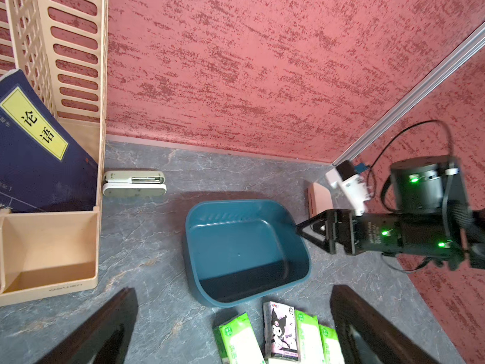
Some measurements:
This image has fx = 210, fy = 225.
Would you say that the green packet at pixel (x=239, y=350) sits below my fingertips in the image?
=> yes
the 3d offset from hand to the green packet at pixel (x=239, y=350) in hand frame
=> right by 0.008 m / down by 0.251 m / forward by 0.097 m
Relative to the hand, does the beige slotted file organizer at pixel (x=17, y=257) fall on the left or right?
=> left
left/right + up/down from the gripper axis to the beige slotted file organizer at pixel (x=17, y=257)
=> left by 0.254 m / down by 0.094 m
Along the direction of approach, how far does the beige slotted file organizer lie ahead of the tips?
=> 0.113 m
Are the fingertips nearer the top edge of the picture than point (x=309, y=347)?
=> yes
